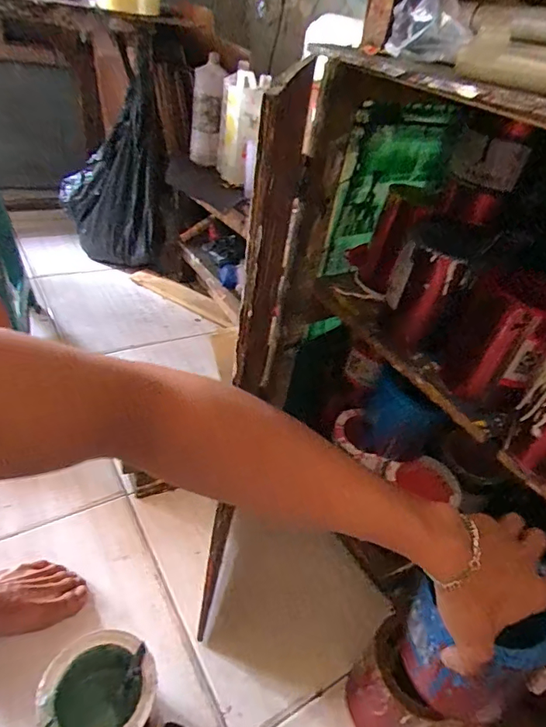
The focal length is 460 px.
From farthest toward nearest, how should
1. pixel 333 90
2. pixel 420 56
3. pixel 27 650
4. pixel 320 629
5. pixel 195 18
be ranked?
pixel 195 18
pixel 320 629
pixel 27 650
pixel 333 90
pixel 420 56

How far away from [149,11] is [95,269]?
2.219ft

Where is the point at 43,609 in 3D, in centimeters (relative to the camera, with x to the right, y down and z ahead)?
(-29.9, 32.2, 60.7)

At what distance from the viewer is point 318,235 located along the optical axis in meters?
0.637

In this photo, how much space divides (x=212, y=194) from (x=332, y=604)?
3.081 feet

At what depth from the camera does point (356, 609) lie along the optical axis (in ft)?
2.383

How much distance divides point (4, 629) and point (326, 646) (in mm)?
448

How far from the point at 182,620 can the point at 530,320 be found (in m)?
0.586

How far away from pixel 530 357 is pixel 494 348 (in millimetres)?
40

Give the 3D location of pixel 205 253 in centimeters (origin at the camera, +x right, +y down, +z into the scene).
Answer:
(-18.4, -30.3, 127.6)

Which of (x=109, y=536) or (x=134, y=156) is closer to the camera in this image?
(x=109, y=536)

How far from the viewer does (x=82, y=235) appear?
1.417 meters

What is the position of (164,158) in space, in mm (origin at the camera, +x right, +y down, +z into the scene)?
(-280, -531, 1203)

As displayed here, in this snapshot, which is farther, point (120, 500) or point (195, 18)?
point (195, 18)

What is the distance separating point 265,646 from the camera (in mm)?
731

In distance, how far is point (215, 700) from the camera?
584mm

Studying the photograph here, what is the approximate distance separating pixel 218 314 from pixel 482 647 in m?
1.069

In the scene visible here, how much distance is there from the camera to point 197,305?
51.43 inches

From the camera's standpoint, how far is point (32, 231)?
1.528 meters

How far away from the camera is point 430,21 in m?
0.455

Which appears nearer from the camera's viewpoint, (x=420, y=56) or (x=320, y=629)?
(x=420, y=56)

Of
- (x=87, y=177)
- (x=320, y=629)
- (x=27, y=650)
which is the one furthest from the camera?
(x=87, y=177)

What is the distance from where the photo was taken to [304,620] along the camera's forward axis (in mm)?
741
